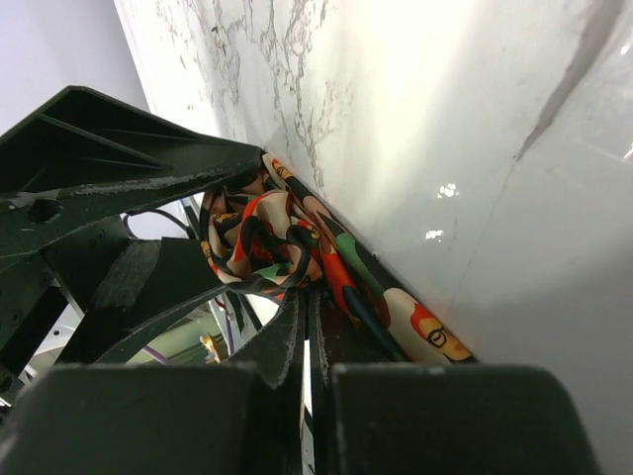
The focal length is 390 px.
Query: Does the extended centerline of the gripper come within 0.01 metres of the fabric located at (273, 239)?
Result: nope
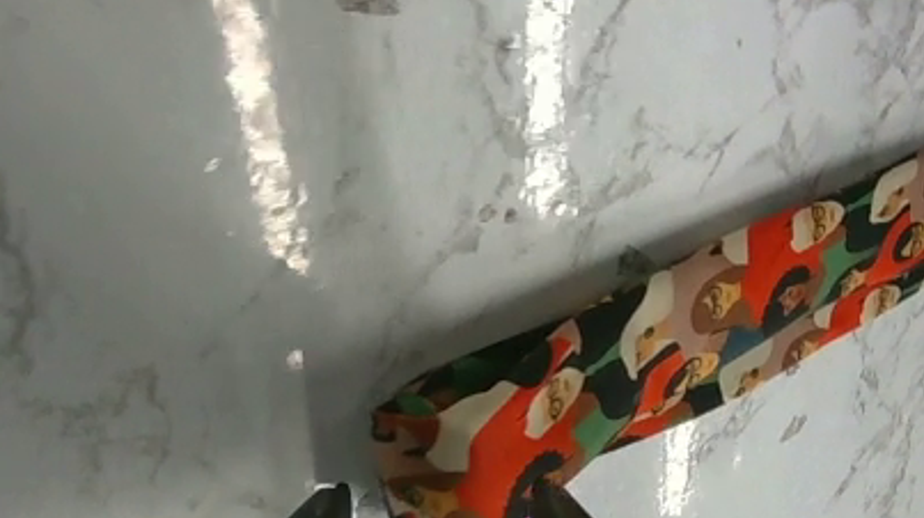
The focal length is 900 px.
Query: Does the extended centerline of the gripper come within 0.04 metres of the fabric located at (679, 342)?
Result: nope
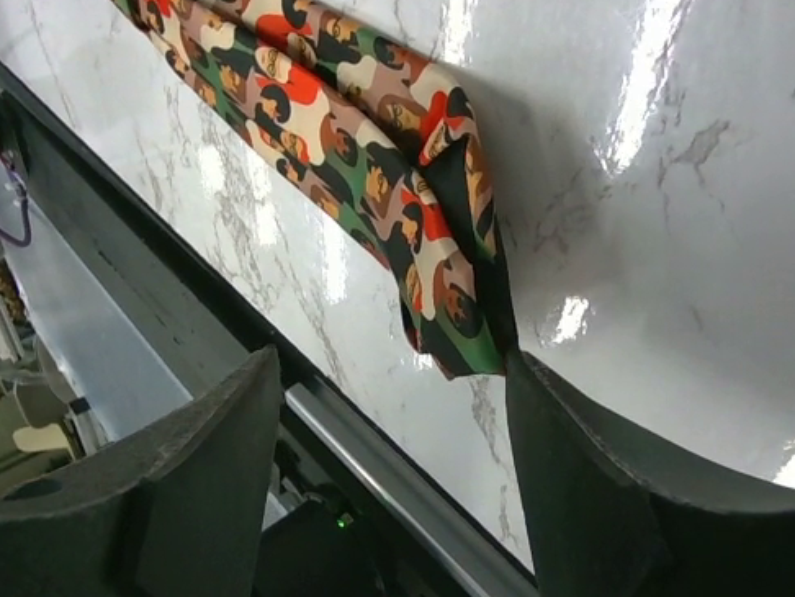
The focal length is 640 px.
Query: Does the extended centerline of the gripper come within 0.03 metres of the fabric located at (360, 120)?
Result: yep
